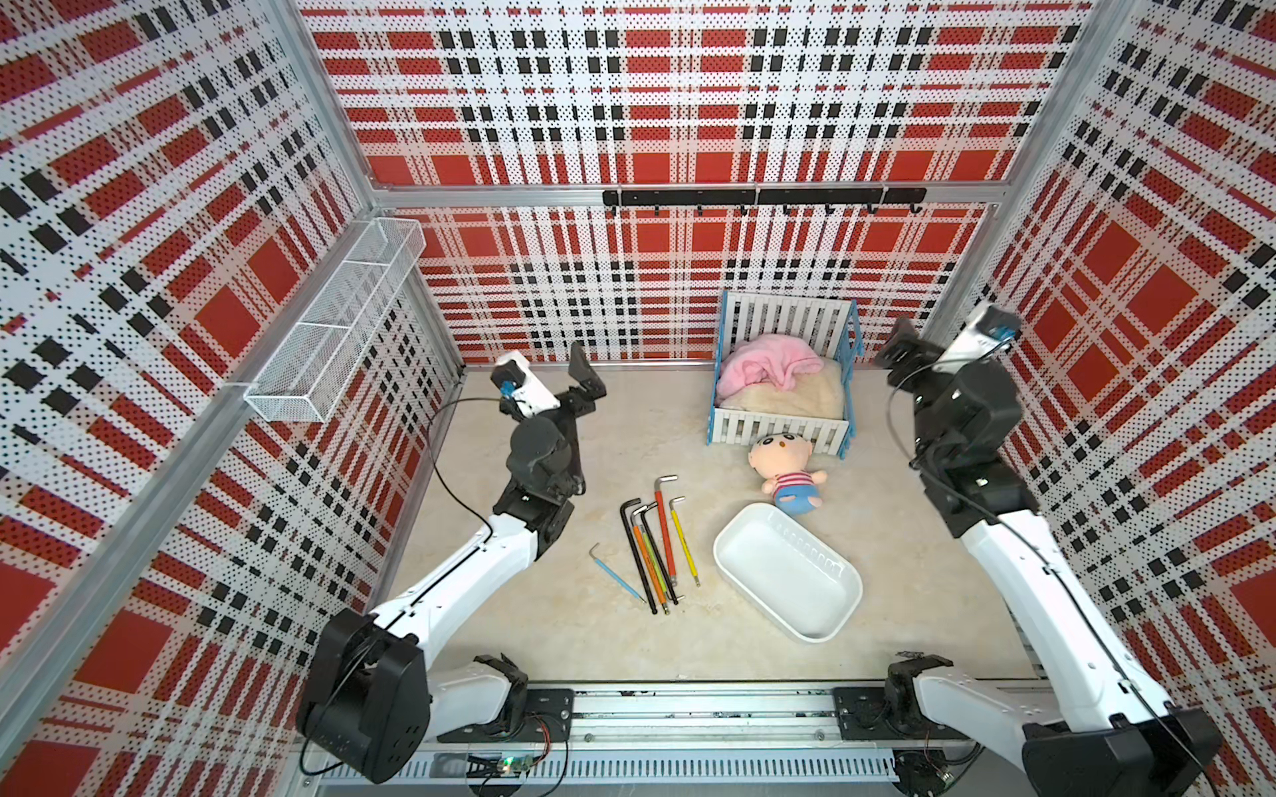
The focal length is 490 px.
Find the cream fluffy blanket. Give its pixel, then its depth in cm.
(819, 392), 106.3 cm
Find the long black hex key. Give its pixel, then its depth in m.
(623, 509), 0.973 m
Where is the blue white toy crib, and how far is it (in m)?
(781, 374), 1.013 m
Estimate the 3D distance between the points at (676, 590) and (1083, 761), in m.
0.587
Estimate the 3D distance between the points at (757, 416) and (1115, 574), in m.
0.607
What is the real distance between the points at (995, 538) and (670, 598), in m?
0.545
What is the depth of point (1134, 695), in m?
0.386
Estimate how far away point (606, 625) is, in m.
0.845
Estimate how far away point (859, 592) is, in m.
0.807
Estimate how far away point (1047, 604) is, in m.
0.428
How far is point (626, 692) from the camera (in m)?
0.781
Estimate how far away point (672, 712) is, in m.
0.763
